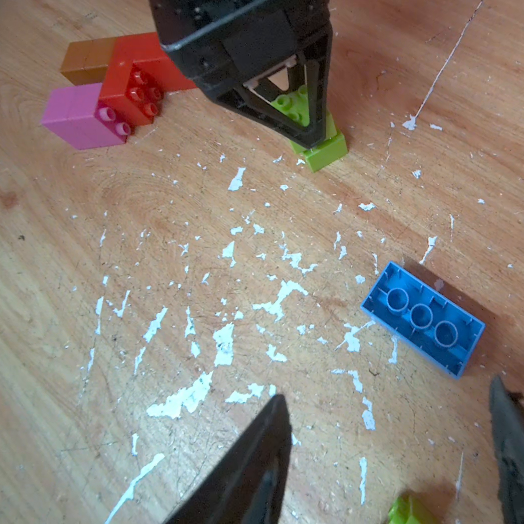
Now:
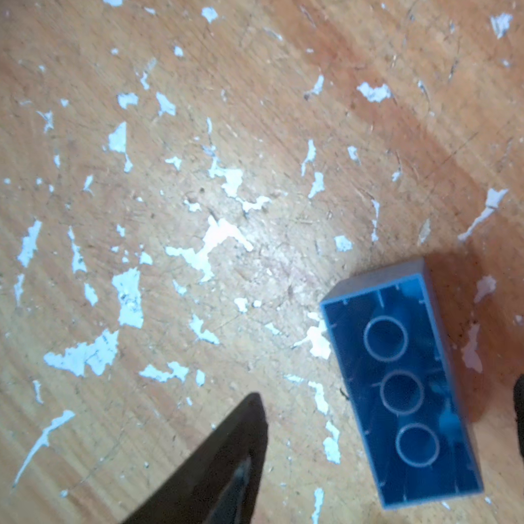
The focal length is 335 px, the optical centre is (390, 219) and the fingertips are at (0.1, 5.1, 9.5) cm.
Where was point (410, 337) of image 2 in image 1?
[409, 296]
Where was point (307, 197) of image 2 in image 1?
[338, 259]
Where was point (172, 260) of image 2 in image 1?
[256, 312]
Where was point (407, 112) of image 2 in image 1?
[383, 212]
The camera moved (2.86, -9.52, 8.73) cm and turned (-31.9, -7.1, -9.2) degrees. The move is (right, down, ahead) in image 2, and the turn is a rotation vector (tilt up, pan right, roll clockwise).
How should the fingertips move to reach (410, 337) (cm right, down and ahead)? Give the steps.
Match in image 1: (409, 296)
Lens distortion: small
Without the rotation = (409, 296) rotated by (31.9, 7.1, 9.2) degrees = (456, 110)
Disparity in y = 110 − 337 = -227 px
Pixels from centre = 110 − 219 = -109 px
Depth = (focal length × move down − pixels from centre × move ahead) ÷ disparity = (335 × (-9.52) − (-109) × 8.73) ÷ (-227) = (-3189.2 − (-951.57)) ÷ (-227) = -2237.63 ÷ (-227) = 9.9 cm
Right of the camera ≈ 0.6 cm
Down from the camera ≈ 3.3 cm
Offset = (right, down, depth) − fingertips = (0.6, 3.3, 9.9) − (0.1, 5.1, 9.5) = (0.5, -1.8, 0.4) cm
Would closing now pinch that exact spot? maybe
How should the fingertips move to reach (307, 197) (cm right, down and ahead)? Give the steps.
Match in image 1: (338, 259)
Lens distortion: small
Without the rotation = (338, 259) rotated by (31.9, 7.1, 9.2) degrees = (388, 57)
Disparity in y = 57 − 197 = -140 px
Pixels from centre = 57 − 219 = -162 px
Depth = (focal length × move down − pixels from centre × move ahead) ÷ disparity = (335 × (-9.52) − (-162) × 8.73) ÷ (-140) = (-3189.2 − (-1414.26)) ÷ (-140) = -1774.94 ÷ (-140) = 12.7 cm
Right of the camera = (x − centre x) × depth ÷ focal length = (307 − 390) × 12.7 ÷ 335 = -3.1 cm
Down from the camera = (y − centre y) × depth ÷ focal length = (197 − 219) × 12.7 ÷ 335 = -0.8 cm
Offset = (right, down, depth) − fingertips = (-3.1, -0.8, 12.7) − (0.1, 5.1, 9.5) = (-3.2, -5.9, 3.2) cm
Would closing now pinch that exact spot? no
